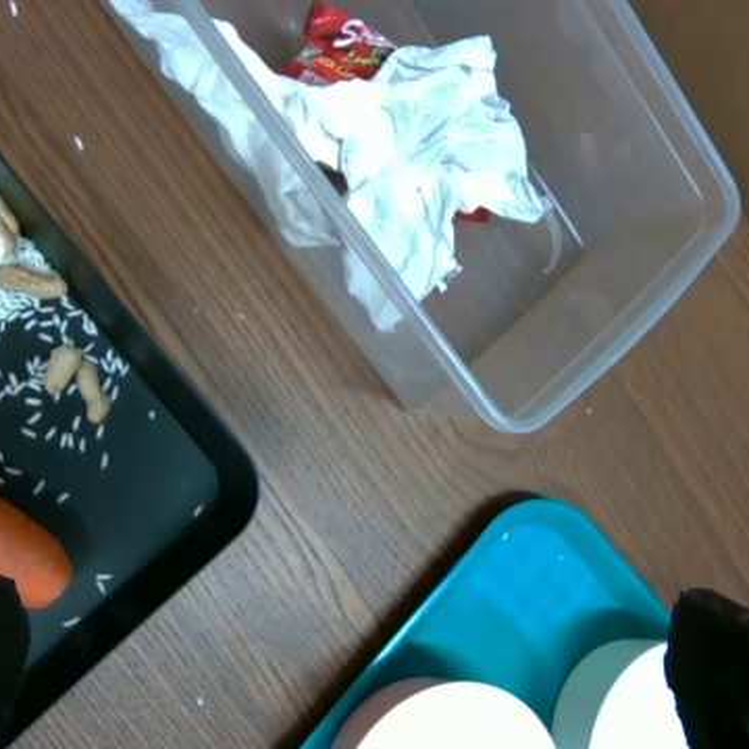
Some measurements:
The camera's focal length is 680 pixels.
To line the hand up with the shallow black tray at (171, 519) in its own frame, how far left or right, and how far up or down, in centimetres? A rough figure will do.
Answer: left by 8cm, down by 13cm
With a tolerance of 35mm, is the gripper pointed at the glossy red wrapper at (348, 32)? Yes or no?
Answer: no
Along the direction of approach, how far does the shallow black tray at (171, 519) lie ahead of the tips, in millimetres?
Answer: 185mm
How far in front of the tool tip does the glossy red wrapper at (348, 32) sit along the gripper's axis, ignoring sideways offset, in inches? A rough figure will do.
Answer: 11in
